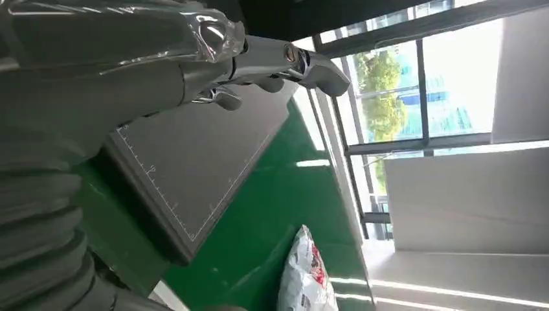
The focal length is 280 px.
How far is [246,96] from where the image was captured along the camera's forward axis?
448 millimetres

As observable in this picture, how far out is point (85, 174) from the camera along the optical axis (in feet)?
0.807
